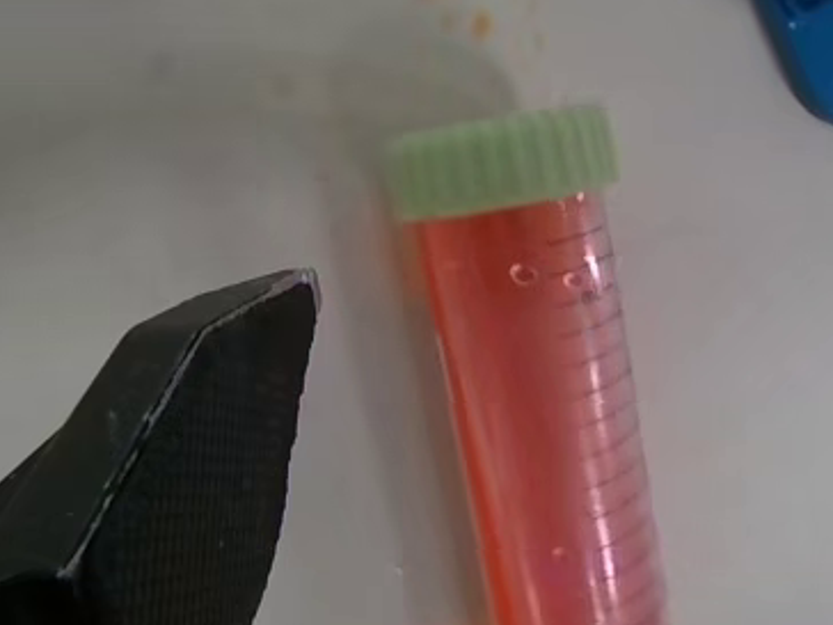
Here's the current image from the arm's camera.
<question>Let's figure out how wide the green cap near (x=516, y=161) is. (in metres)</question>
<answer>0.012</answer>
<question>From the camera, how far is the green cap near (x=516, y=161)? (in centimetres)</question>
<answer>12.1</answer>
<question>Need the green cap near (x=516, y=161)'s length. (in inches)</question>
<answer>1.3</answer>
